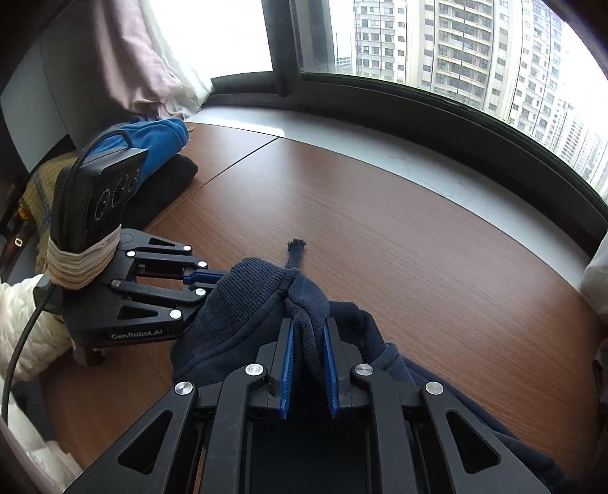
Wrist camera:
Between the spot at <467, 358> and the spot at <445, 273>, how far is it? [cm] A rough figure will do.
Roughly 9cm.
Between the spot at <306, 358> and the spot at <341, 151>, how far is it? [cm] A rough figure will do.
Roughly 33cm.
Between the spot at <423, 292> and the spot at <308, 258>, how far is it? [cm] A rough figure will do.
Roughly 12cm.
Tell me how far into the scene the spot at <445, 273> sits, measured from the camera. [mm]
Roughly 205mm.
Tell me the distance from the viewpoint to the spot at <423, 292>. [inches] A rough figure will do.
Roughly 8in.
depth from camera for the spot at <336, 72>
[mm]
Roughly 374mm.
